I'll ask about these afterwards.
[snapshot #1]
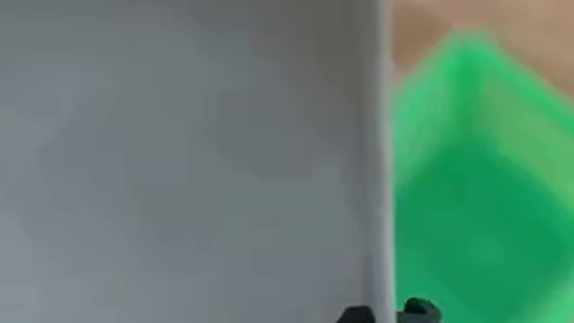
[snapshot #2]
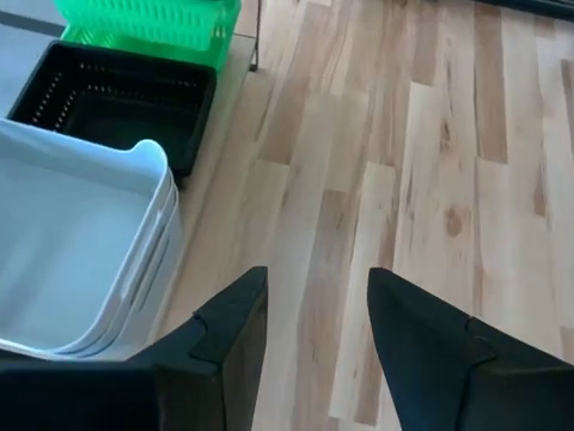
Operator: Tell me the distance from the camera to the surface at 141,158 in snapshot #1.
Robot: ~18.6 cm
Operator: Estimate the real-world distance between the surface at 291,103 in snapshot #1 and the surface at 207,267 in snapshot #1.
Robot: ~5.2 cm
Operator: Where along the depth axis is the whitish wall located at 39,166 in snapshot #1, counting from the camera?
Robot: ~19.0 cm
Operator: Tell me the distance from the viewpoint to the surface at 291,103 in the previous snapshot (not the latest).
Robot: ~18.4 cm
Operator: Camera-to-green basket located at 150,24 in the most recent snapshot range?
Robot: ~40.4 cm
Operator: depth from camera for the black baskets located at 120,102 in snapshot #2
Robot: ~44.4 cm
